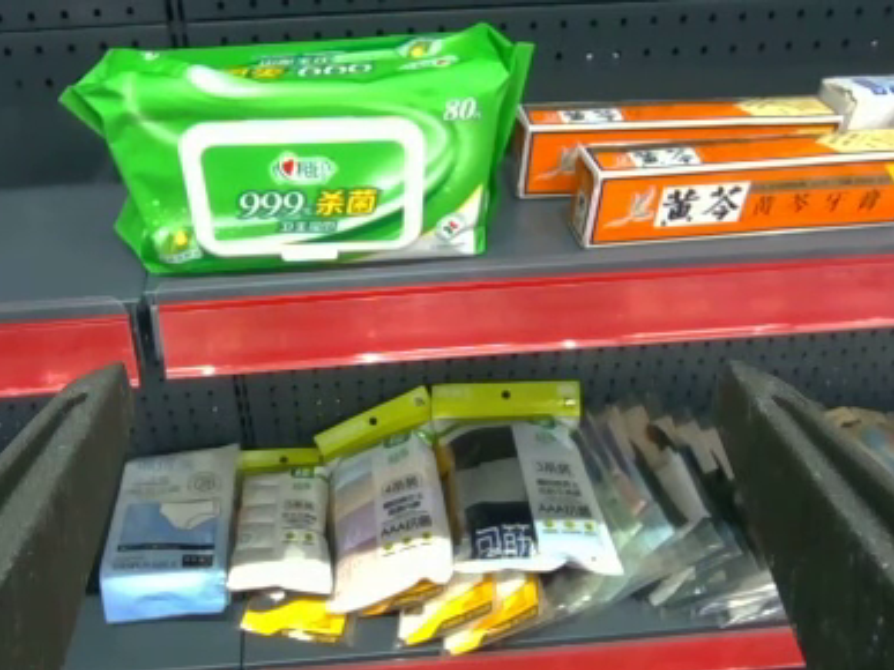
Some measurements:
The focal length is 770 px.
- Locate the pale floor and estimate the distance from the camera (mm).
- Pale floor not found.
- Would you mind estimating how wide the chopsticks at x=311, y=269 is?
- No chopsticks in this image.
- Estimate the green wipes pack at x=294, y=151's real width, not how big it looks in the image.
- Approximately 106 mm.
